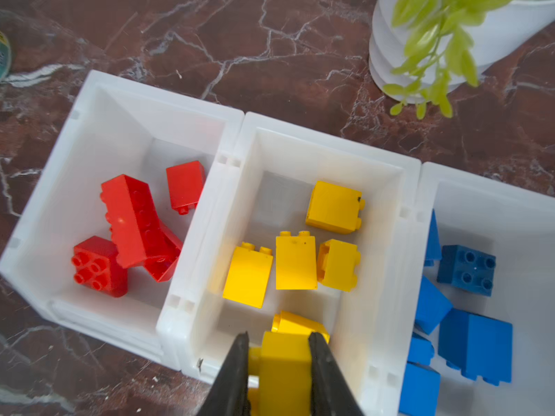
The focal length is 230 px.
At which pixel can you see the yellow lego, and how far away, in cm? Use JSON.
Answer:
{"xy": [284, 374], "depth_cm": 7.0}

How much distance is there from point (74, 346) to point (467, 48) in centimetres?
35.5

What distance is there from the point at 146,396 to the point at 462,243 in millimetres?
310

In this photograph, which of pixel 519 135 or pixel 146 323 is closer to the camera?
pixel 146 323

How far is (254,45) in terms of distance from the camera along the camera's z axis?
265 mm

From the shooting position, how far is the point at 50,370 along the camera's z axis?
209 mm

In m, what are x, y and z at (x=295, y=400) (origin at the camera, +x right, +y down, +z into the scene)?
(0.006, 0.054, 0.070)

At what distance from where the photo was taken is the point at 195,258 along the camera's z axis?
145 millimetres

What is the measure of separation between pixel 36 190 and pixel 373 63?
0.969ft

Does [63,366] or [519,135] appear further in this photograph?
[519,135]

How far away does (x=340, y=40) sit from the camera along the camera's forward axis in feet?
0.863

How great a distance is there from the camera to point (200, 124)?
0.180 metres

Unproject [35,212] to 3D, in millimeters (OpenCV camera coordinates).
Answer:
(-161, 3, 155)

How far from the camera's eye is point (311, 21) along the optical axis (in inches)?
10.58

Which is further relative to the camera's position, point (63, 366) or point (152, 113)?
point (63, 366)

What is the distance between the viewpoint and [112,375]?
206mm

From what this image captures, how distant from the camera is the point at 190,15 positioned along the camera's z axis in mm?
275

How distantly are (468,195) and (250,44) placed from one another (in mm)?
252
